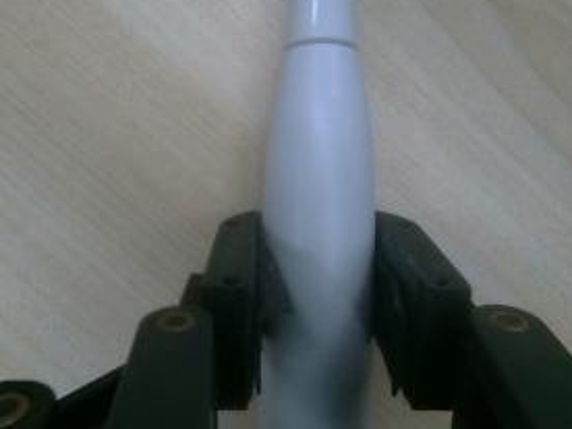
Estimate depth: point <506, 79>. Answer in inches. 4.7 inches
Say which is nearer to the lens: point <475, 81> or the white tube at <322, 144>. the white tube at <322, 144>
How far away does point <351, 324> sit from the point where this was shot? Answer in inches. 3.4 inches
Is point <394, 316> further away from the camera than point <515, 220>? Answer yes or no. no
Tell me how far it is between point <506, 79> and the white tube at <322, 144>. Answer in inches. 2.6 inches
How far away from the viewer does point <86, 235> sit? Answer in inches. 4.6 inches
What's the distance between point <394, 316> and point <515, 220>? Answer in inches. 2.3 inches
